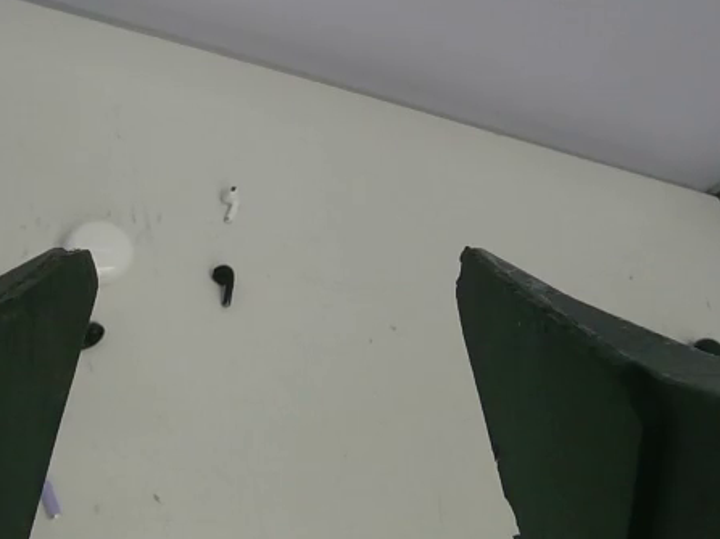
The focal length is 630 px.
- sideways move to the black earbud at column 223, row 283: 4 centimeters to the left
- the black earbud at column 223, row 283 approach depth from the fingertips: 17 centimeters
